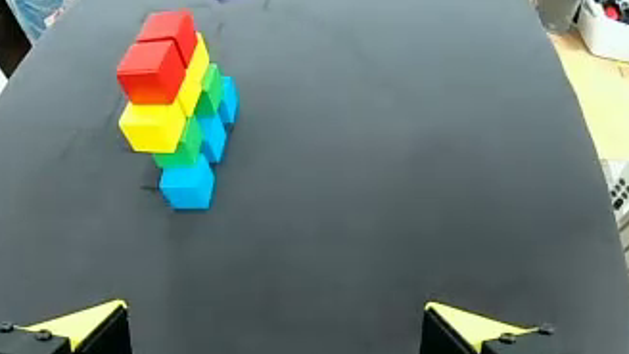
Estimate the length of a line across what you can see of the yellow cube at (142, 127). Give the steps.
Actual size ≈ 4.3 cm
Endpoints: (119, 127), (185, 127)
Size in the image = 185 - 119 = 66 px
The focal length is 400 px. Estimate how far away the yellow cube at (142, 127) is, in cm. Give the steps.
Depth = focal length * actual size / size in the image = 400 * 4.3 / 66 = 26.1 cm
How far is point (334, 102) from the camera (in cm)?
35.2
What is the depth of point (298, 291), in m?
0.255
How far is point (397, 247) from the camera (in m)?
0.263
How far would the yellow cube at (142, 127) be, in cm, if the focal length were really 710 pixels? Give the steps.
Depth = focal length * actual size / size in the image = 710 * 4.3 / 66 = 46.3 cm
